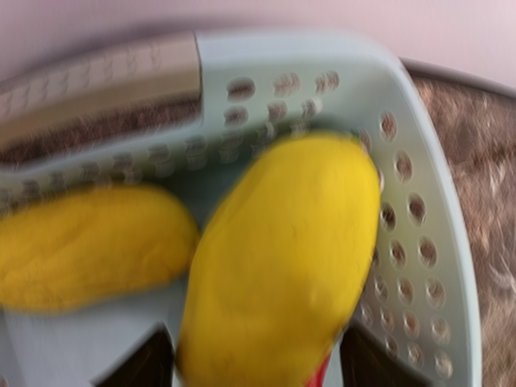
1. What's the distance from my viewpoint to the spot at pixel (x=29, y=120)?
5.7 centimeters
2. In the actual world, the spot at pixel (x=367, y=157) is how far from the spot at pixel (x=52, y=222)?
12.1 centimeters
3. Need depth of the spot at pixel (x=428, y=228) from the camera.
7.6 centimeters
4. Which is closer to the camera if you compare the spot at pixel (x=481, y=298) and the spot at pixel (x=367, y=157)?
the spot at pixel (x=367, y=157)
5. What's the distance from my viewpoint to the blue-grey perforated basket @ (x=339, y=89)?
8.7 centimeters
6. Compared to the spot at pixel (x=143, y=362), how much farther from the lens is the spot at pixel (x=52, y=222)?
2.1 centimeters
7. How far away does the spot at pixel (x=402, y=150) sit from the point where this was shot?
8.1 centimeters
